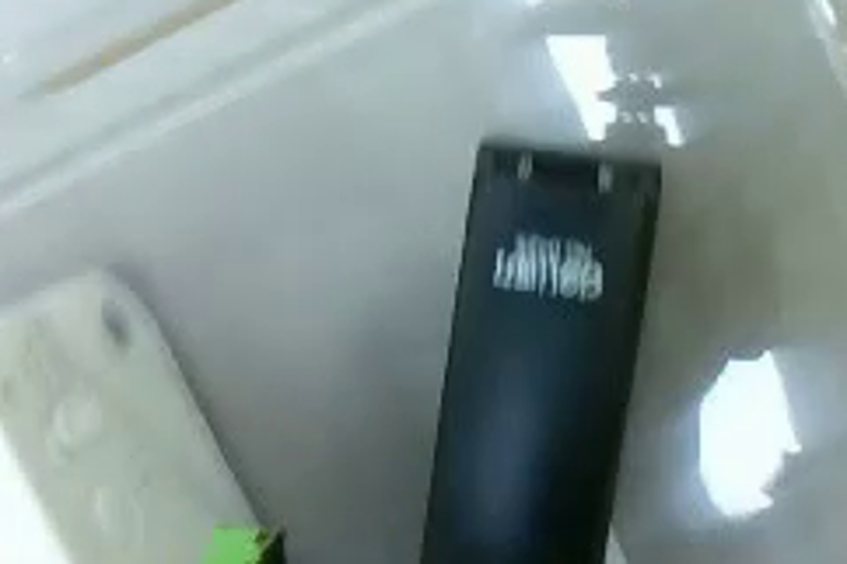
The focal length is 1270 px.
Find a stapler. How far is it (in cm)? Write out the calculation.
Position in the image: (530, 485)
Endpoints: (431, 484), (612, 509)
Size in the image = sqrt((612 - 431)^2 + (509 - 484)^2) = 183 px
Real size: about 2.9 cm
Depth = focal length * real size / size in the image = 1270 * 2.9 / 183 = 20.1 cm
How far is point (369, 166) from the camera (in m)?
0.231
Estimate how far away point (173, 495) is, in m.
0.207
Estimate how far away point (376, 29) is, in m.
0.227
